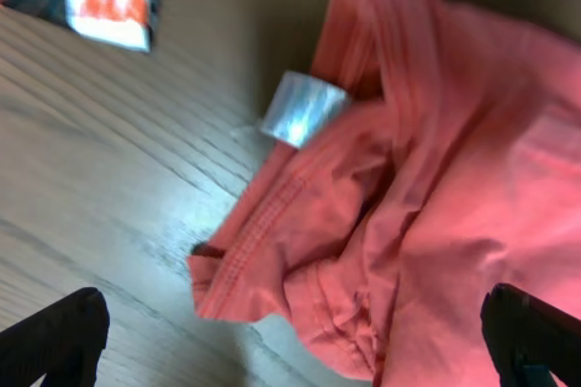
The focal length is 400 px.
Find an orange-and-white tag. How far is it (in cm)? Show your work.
Position in the image: (107, 5)
Edge pixels: (67, 11), (148, 17)
Apparent span = √((148 − 67)² + (17 − 11)²) = 81 px
True span ≈ 3.3 cm
Depth = focal length × true span ÷ apparent span = 400 × 3.3 ÷ 81 = 16.3 cm
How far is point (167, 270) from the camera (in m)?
0.21
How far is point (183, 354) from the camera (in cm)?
21.9
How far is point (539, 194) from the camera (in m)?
0.19
